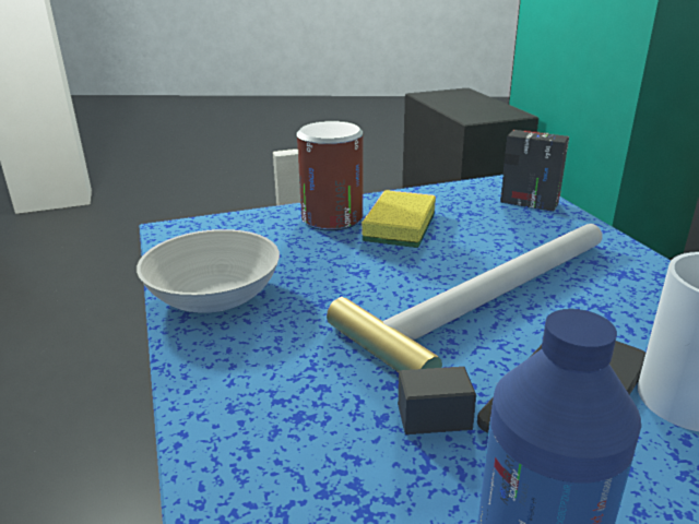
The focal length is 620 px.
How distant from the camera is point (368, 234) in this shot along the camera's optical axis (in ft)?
2.234

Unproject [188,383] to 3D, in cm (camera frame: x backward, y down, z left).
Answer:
(-47.2, 9.3, 12.3)

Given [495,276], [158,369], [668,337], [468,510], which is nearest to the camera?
[468,510]

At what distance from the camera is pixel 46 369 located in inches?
58.94

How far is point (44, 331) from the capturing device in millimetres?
1644

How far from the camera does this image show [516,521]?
0.969 feet

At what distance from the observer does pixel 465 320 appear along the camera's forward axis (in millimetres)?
545

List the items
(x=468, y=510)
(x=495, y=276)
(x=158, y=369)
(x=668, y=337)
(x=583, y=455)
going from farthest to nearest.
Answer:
(x=495, y=276) > (x=158, y=369) > (x=668, y=337) > (x=468, y=510) > (x=583, y=455)

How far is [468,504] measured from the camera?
1.208 ft

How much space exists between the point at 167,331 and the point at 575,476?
1.217 feet

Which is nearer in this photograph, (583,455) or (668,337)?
(583,455)

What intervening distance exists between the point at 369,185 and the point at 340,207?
74.91 inches

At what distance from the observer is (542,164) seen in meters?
0.736

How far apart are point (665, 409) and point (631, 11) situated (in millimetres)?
1505

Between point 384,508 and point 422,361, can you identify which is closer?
point 384,508

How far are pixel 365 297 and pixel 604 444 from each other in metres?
0.333

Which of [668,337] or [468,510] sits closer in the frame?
[468,510]

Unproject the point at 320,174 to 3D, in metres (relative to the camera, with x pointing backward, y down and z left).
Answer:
(-0.678, -0.097, 0.032)

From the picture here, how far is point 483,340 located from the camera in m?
0.518

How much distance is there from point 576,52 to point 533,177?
1.300 m

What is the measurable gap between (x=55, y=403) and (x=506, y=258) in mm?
1155

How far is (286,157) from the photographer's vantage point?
2153mm

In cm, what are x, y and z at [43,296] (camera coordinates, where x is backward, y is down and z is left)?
(-180.5, 10.1, 89.7)
